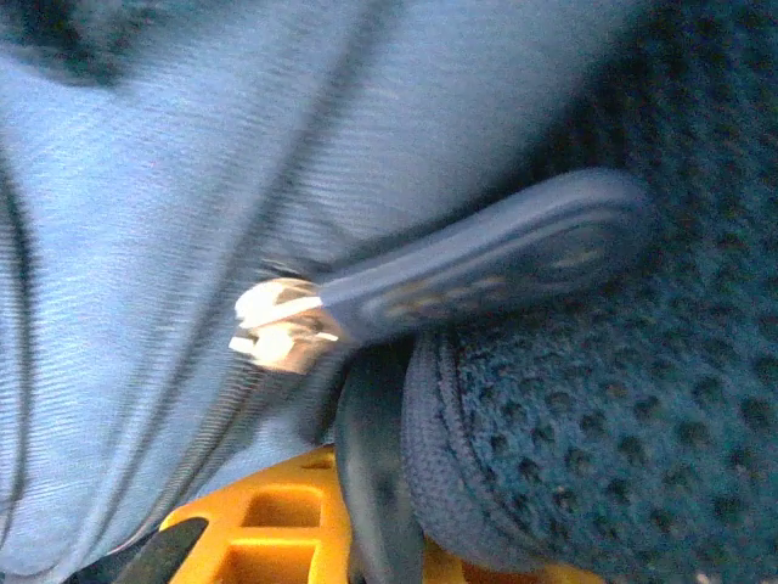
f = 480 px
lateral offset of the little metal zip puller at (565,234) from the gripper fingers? right 2.1 cm
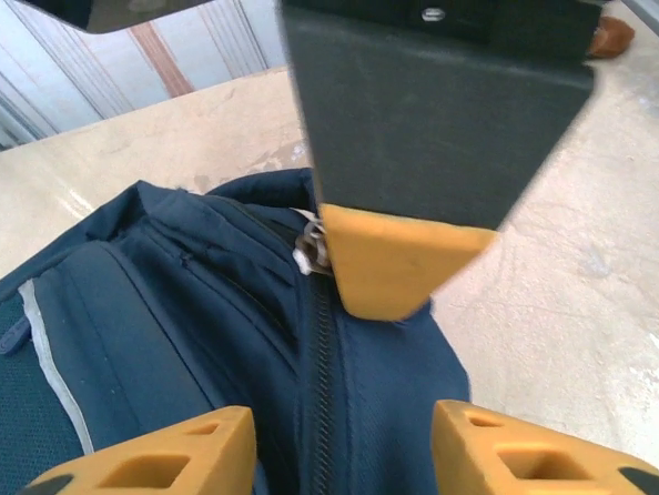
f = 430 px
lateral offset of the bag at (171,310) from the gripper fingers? left 6.4 cm
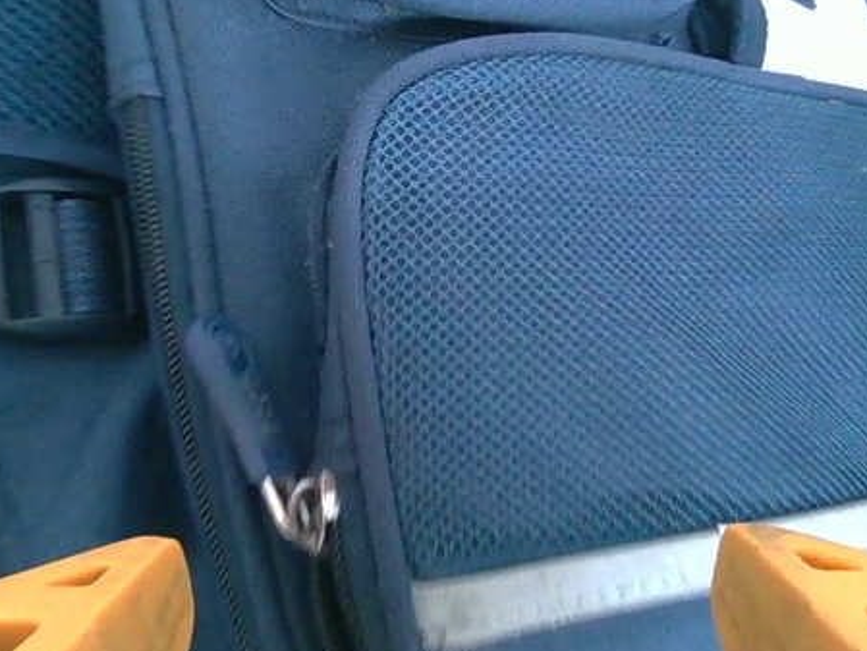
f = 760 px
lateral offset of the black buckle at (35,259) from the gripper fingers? left 7.5 cm
